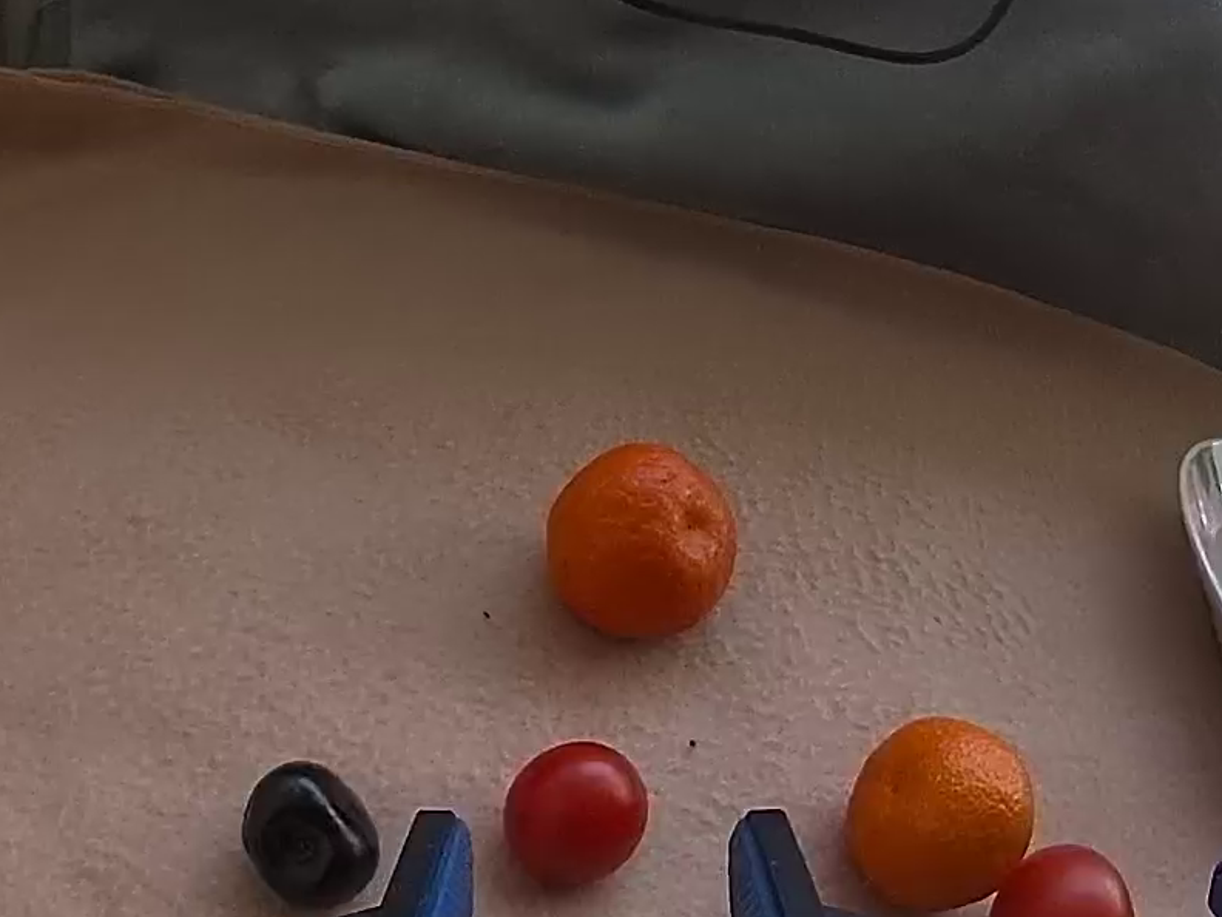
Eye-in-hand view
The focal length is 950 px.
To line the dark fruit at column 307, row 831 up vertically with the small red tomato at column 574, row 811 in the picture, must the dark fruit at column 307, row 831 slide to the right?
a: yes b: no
a
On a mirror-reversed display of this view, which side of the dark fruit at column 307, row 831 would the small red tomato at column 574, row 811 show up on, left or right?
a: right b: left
b
